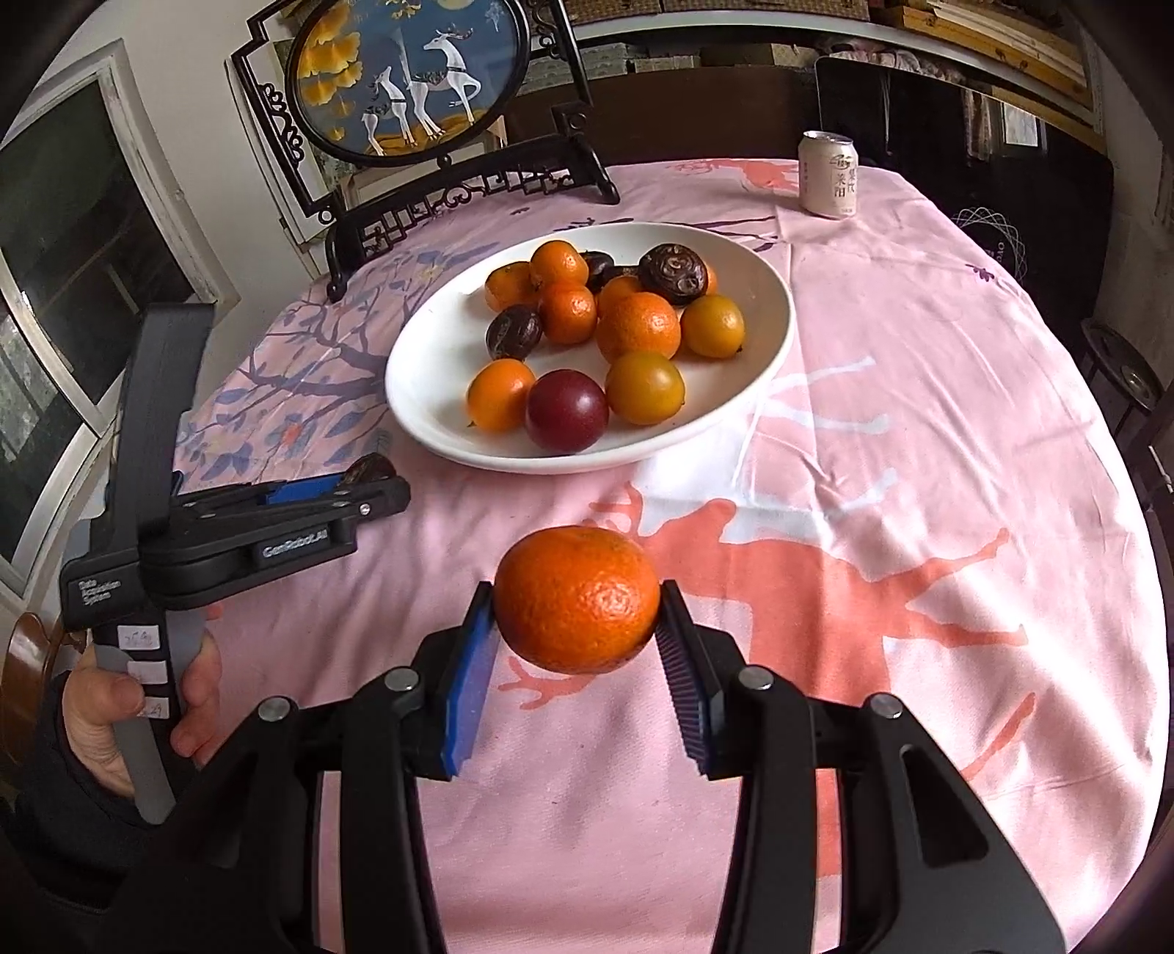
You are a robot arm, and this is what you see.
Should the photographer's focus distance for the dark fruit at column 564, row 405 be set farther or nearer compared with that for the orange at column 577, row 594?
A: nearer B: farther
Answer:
B: farther
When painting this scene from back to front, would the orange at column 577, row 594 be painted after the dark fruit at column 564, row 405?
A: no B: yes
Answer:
B: yes
